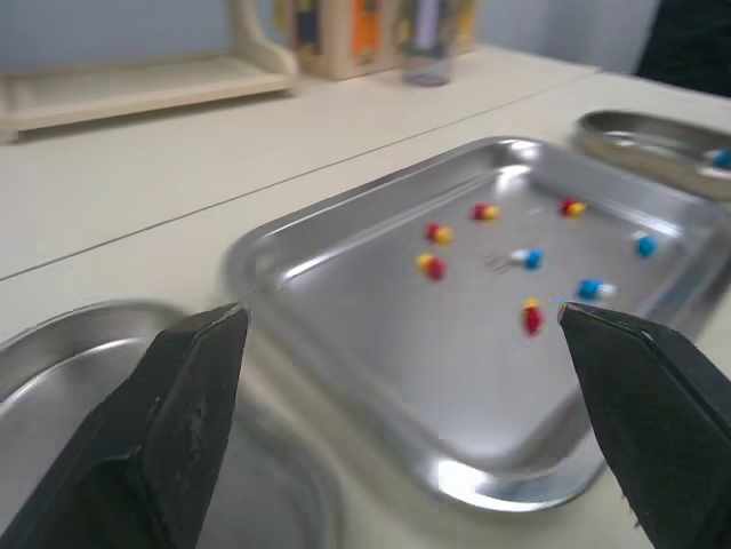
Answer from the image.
Question: Tell me how far into the scene the spot at (402, 517) sits, measured from the camera. (Unit: inches) Format: JSON
Answer: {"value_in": 6.1}

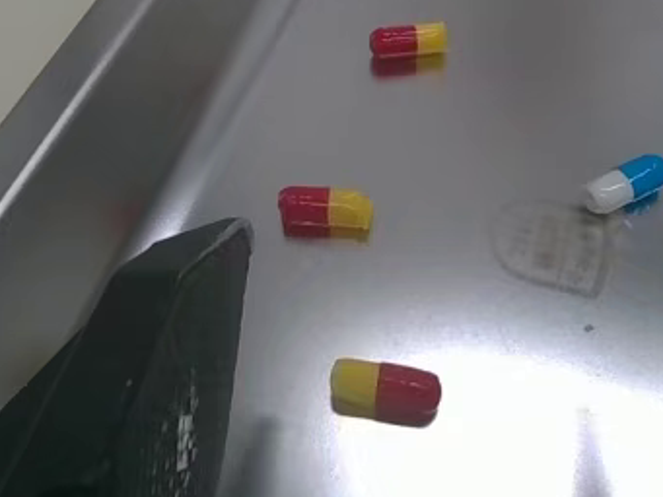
Question: Tell me how far into the scene the spot at (370, 338) sits, measured from the camera. (Unit: inches) Format: JSON
Answer: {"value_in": 5.3}

